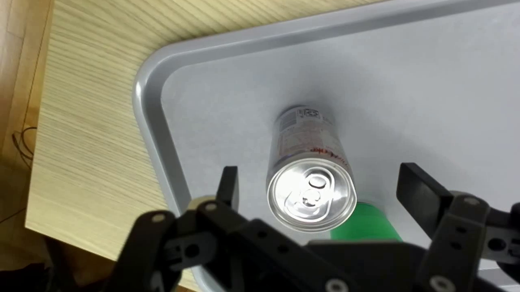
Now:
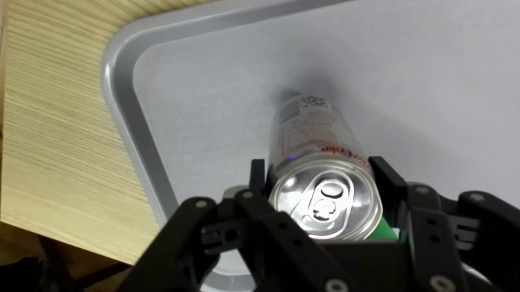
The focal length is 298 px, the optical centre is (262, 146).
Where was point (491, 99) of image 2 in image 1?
[499, 123]
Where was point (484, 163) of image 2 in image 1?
[493, 183]
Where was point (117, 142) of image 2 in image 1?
[141, 154]
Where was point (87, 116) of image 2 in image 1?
[116, 130]
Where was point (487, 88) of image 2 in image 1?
[495, 112]
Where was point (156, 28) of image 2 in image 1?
[187, 52]
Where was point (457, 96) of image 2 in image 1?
[466, 119]
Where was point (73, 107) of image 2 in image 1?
[103, 121]
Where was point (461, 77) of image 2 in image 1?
[470, 101]
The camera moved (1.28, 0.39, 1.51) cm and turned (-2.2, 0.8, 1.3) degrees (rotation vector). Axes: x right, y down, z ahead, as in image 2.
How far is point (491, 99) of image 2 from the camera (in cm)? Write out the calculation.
In image 1: (499, 123)
Lens distortion: small
Without the rotation = (499, 123) rotated by (2.2, -0.8, -1.3) degrees = (493, 106)
Shift in y = 106 − 99 = 7 px, too small to triangulate
Estimated depth ≈ 24.4 cm
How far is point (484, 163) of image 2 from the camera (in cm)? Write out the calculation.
In image 1: (493, 183)
Lens distortion: small
Without the rotation = (493, 183) rotated by (2.2, -0.8, -1.3) degrees = (486, 166)
Shift in y = 166 − 163 = 3 px, too small to triangulate
Estimated depth ≈ 26.8 cm
